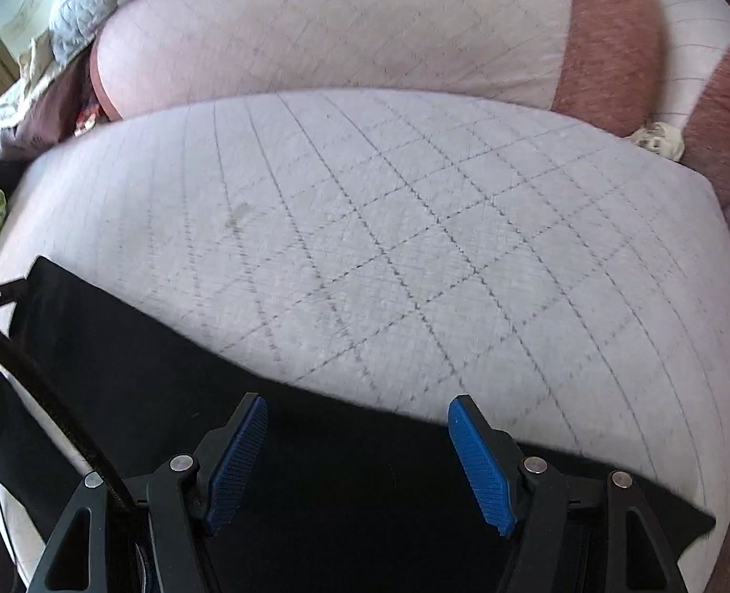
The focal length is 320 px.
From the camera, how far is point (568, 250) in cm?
14.8

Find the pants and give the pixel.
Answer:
[309,477]

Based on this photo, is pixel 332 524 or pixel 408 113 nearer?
pixel 332 524

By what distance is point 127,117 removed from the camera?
0.355m

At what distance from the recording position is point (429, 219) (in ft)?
0.545

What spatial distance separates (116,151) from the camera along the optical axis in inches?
11.44

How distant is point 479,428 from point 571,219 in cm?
13.9

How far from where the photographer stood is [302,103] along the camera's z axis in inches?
9.70

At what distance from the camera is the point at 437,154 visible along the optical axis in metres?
0.189

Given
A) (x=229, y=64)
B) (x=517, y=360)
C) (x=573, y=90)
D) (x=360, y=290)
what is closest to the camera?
(x=517, y=360)

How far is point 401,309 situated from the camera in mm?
147

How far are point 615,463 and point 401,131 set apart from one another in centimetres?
23.7

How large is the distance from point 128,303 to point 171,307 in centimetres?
4.5

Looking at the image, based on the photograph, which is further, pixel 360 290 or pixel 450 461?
pixel 360 290

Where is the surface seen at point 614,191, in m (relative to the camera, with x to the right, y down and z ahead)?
(0.168, -0.073, 0.161)

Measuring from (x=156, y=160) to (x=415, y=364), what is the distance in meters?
0.299

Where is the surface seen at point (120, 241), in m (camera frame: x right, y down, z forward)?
(-0.198, -0.048, 0.205)

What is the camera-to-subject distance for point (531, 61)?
17.2 cm
